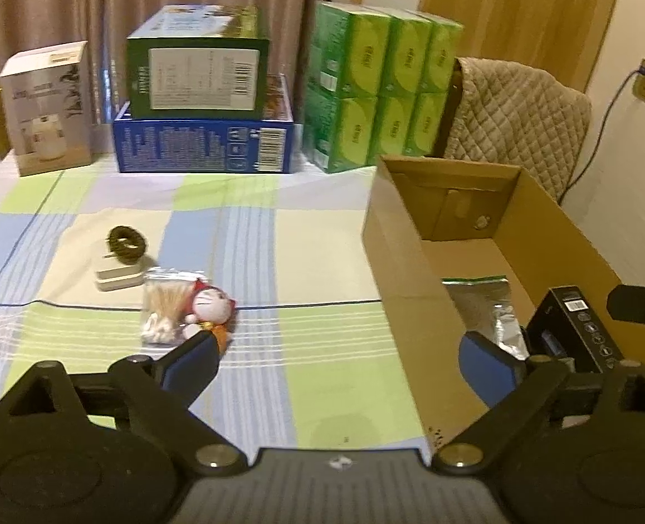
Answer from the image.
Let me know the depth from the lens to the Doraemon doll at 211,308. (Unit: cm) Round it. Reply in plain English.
The estimated depth of the Doraemon doll at 211,308 from the camera is 39 centimeters.
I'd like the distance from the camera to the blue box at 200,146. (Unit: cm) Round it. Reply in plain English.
The blue box at 200,146 has a depth from the camera of 59 centimeters.
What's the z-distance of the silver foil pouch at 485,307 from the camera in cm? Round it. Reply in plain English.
The z-distance from the camera to the silver foil pouch at 485,307 is 41 centimeters.
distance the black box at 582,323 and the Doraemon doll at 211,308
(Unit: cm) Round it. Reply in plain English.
The distance separating the black box at 582,323 and the Doraemon doll at 211,308 is roughly 37 centimeters.
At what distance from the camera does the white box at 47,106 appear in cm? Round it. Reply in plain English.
The z-distance from the camera to the white box at 47,106 is 49 centimeters.
